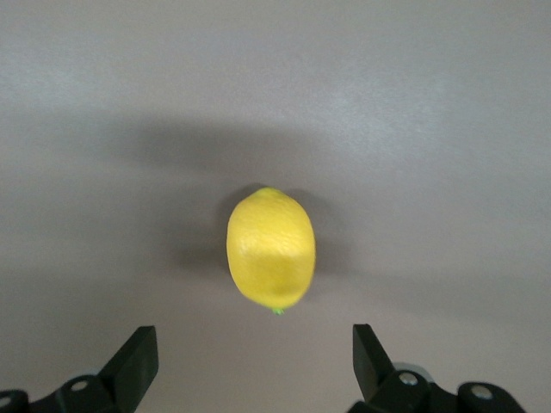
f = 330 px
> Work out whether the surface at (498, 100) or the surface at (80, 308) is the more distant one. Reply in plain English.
Checking the surface at (498, 100) against the surface at (80, 308), the farther from the camera turns out to be the surface at (80, 308).
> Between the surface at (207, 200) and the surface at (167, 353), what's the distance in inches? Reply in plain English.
Measured point to point, the surface at (207, 200) and the surface at (167, 353) are 5.6 inches apart.
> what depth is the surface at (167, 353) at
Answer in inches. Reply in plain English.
Looking through the camera, the surface at (167, 353) is about 11.4 inches away.
